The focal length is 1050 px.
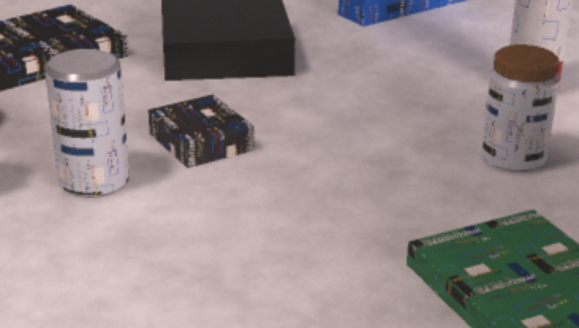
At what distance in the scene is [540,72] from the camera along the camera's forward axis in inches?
38.00

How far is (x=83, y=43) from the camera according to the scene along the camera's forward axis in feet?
4.021

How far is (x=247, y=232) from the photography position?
91.6cm

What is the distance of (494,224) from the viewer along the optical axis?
0.888 m

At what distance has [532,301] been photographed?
78.9 cm

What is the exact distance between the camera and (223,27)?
1221 mm

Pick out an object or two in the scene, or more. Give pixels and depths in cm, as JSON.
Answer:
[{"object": "jar", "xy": [519, 108], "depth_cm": 98.0}]
